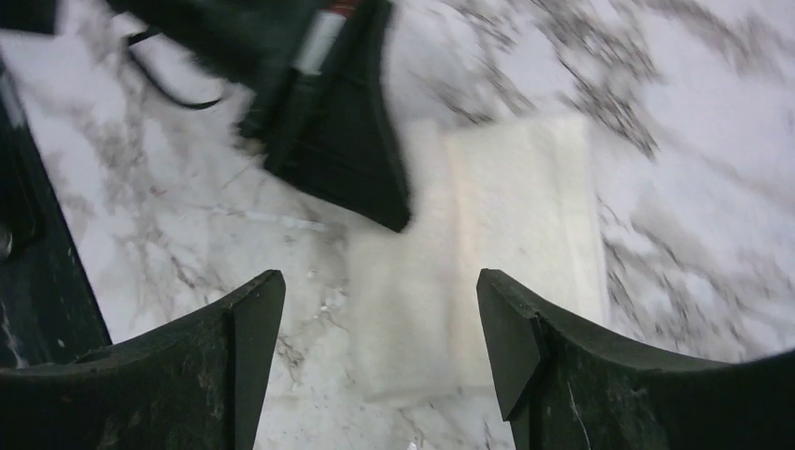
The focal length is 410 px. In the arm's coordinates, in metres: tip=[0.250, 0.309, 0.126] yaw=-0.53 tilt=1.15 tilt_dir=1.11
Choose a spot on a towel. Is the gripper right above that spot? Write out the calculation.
Towel: pixel (496, 234)
Where the gripper would land: (412, 300)
Error right in the image ≈ 0.051 m
Error up in the image ≈ 0.038 m
Image right, in the arm's axes = (cos(yaw), sin(yaw)) = (cos(-0.53), sin(-0.53)) = (0.863, -0.506)
Image up, in the arm's axes = (-sin(yaw), cos(yaw)) = (0.506, 0.863)
Move = error right · image right + error up · image up = 0.051 · (0.863, -0.506) + 0.038 · (0.506, 0.863) = (0.063, 0.007) m
Goal = tip + move = (0.250, 0.309) + (0.063, 0.007) = (0.313, 0.316) m
Length of the move = √(0.063² + 0.007²) = 0.063 m
Lined up (within 0.02 m)? 0.063 ≥ 0.02, so no
